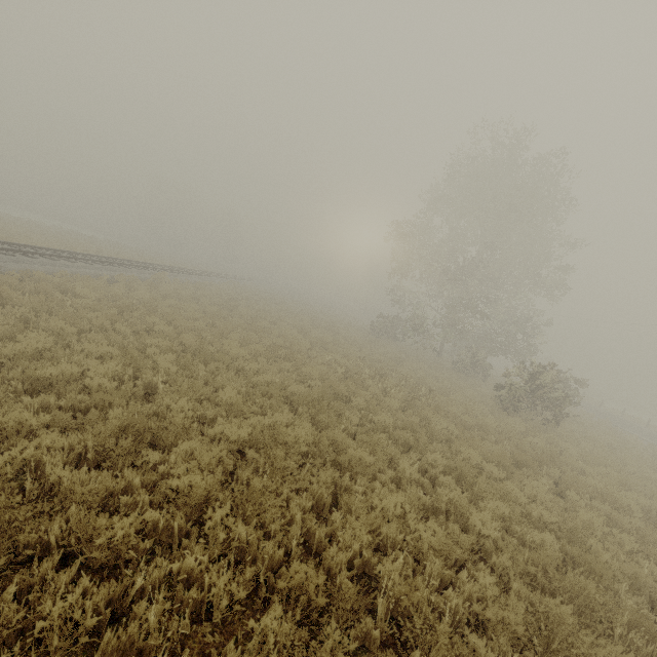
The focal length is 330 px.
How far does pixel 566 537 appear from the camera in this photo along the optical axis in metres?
6.84

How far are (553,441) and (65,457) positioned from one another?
15.3 m

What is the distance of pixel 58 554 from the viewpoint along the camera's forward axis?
3396 mm

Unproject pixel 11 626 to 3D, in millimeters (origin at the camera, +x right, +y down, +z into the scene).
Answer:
(-2495, 2349, 2588)

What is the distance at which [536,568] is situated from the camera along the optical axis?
16.2 feet

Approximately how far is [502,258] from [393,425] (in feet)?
80.5

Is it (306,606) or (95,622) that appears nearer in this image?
(95,622)

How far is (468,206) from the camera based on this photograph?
26.5 meters

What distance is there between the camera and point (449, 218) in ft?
108

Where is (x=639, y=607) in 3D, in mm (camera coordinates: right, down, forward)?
(4667, 4189, 4938)

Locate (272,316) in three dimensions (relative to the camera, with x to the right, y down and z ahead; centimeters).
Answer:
(-381, -80, 2238)

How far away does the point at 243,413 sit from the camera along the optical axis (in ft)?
23.7

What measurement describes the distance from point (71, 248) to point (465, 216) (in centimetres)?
2983

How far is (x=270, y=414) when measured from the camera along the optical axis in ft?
24.0

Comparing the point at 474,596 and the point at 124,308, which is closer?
the point at 474,596

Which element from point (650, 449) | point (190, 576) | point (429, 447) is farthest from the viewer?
point (650, 449)

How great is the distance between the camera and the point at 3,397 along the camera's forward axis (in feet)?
18.2

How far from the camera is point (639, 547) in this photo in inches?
272

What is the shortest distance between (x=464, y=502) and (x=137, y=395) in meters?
6.83

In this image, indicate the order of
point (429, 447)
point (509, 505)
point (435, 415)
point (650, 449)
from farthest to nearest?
point (650, 449) → point (435, 415) → point (429, 447) → point (509, 505)

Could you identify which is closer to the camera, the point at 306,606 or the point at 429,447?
the point at 306,606
